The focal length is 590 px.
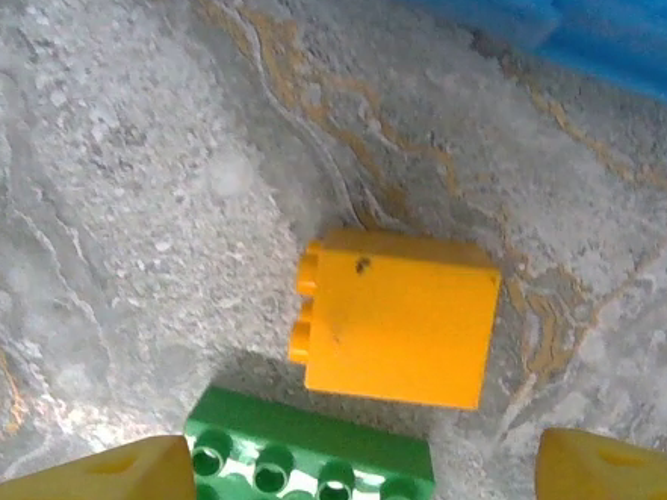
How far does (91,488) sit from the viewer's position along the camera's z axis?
0.074 m

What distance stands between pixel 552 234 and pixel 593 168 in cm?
2.0

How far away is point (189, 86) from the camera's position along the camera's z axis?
15.0 cm

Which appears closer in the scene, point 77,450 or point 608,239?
point 608,239

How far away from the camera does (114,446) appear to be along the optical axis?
17.1 centimetres

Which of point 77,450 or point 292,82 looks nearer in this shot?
point 292,82

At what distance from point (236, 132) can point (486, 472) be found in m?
0.115

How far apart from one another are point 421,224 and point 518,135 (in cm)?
3.3

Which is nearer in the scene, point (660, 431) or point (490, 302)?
point (490, 302)

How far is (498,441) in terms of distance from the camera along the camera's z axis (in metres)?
0.163

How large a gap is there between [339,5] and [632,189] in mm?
87

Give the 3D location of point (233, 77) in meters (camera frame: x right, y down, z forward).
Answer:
(-0.025, -0.043, 0.148)

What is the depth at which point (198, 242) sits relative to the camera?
157 millimetres

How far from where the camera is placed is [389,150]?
14.9 centimetres

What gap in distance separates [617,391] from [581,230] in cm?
4.6

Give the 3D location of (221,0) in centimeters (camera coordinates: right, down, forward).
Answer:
(-2.7, -6.1, 14.5)

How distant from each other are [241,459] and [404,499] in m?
0.041

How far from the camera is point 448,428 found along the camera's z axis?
16.3 cm

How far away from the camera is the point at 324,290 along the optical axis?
0.431 feet

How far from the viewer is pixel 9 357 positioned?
168 millimetres

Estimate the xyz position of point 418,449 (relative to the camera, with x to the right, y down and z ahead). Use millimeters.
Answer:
(23, 54, 158)
